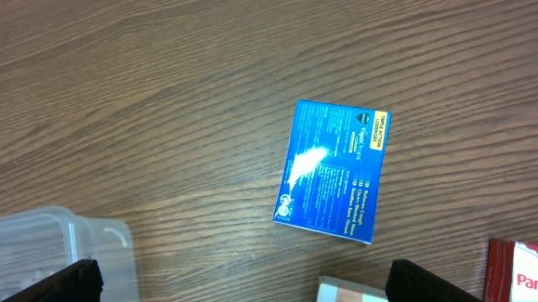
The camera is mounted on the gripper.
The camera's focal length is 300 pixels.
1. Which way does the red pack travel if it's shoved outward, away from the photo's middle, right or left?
Right
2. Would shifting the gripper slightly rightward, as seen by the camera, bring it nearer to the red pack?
Yes
